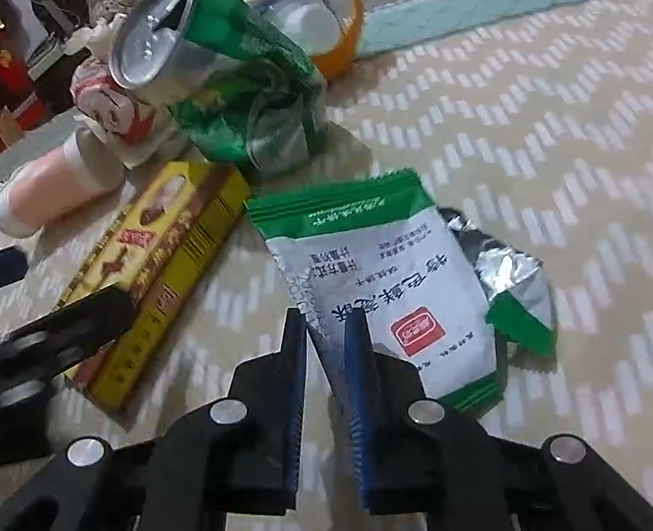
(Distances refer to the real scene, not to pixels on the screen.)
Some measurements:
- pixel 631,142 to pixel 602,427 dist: 12 cm
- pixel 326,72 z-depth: 25 cm
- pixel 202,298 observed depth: 19 cm
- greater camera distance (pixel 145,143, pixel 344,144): Pixel 145,143
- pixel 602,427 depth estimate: 10 cm
